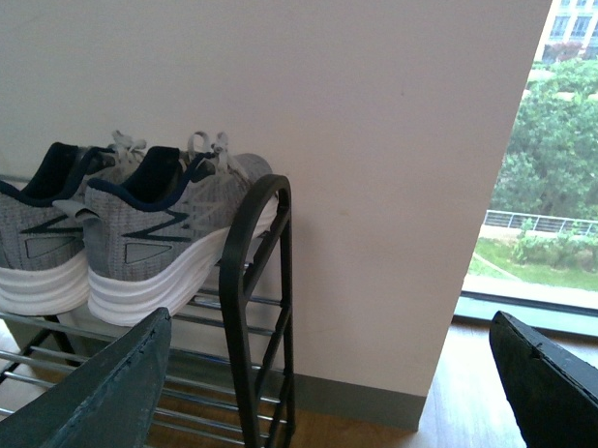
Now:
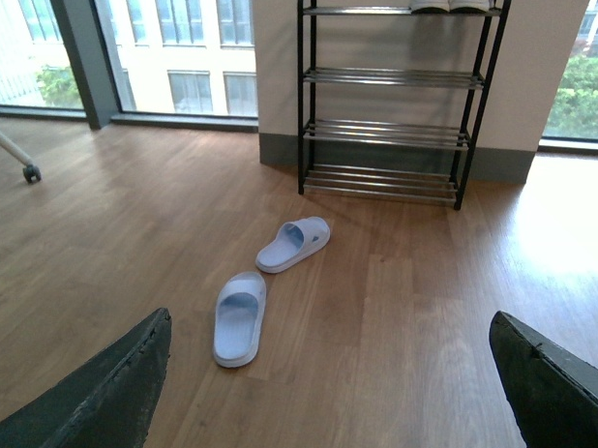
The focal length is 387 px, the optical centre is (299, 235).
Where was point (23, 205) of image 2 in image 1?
hidden
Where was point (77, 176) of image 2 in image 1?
hidden
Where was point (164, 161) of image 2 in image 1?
hidden
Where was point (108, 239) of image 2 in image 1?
hidden
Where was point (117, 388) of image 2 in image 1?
on the gripper
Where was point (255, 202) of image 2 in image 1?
hidden
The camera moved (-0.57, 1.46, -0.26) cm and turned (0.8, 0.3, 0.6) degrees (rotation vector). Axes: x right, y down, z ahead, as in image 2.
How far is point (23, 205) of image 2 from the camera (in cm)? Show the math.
In image 1: hidden, so can't triangulate
Depth ≈ 126.2 cm
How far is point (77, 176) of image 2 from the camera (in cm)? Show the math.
In image 1: hidden, so can't triangulate
Depth ≈ 144.7 cm
